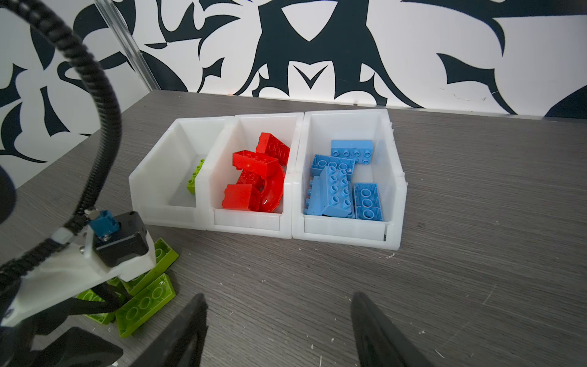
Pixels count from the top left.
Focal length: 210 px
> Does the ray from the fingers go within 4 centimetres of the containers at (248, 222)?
No.
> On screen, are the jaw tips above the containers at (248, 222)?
No.
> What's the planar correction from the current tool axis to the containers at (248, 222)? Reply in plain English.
The in-plane displacement from the gripper axis to the containers at (248, 222) amounts to 4.0 centimetres to the left and 7.2 centimetres down.
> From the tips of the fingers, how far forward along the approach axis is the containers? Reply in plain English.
The containers lie ahead of the gripper tips, along the gripper axis, by 15.4 centimetres.
